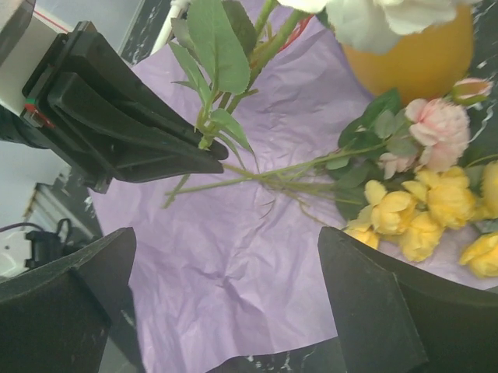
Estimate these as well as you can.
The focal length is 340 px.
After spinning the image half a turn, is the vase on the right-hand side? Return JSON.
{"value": "no"}
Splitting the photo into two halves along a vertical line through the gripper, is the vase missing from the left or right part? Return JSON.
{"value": "left"}
